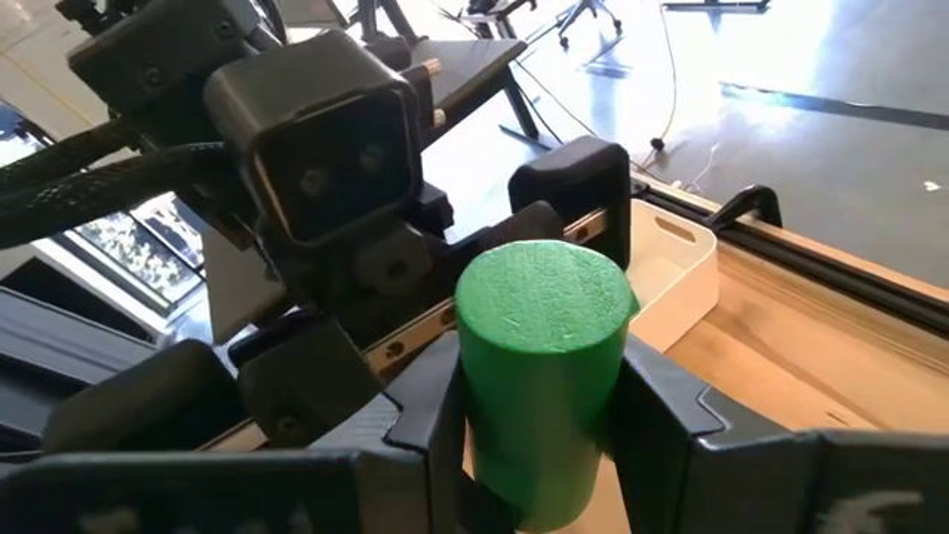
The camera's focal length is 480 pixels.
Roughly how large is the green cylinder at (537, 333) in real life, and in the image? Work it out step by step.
Physical span ≈ 5.3 cm
Endpoints: (498, 495), (561, 241)
Apparent span = sqrt((561 - 498)^2 + (495 - 241)^2) = 262 px
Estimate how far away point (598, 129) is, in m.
2.514
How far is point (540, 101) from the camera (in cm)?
303.8
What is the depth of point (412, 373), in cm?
8.3
